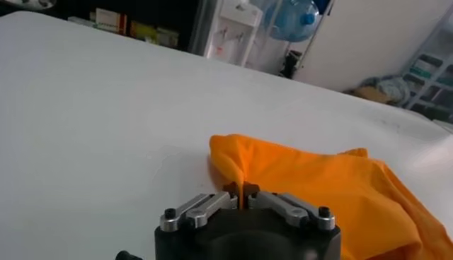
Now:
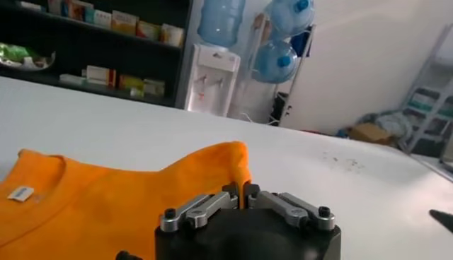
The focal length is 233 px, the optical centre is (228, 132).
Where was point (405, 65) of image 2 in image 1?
[416, 30]
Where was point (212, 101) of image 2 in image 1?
[230, 56]
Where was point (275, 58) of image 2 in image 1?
[298, 15]
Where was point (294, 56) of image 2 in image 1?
[316, 12]
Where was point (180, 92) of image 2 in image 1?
[197, 45]
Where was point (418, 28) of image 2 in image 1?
out of view
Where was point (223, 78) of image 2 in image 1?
[243, 32]
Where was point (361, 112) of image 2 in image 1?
[365, 76]
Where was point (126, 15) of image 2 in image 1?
out of view
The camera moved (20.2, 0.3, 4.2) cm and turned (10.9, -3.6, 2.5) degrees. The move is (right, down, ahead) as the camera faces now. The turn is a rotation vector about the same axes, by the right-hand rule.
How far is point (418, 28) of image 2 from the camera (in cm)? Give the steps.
Same point in image 1: out of view, so can't triangulate
Estimated depth: about 195.9 cm
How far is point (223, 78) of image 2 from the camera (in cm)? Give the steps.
Same point in image 1: (243, 32)
Lens distortion: small
Without the rotation = (243, 32) rotated by (-10.9, 3.6, -2.5) degrees = (253, 80)
Parallax in x = 253 - 223 = 30 px
Pixels from centre = 253 - 228 = 25 px
Depth = (focal length * move right - pixels from centre * move ahead) / parallax = (233 * 20.2 - 25 * 4.2) / 30 = (4706.6 - 105) / 30 = 4601.6 / 30 = 153.4 cm
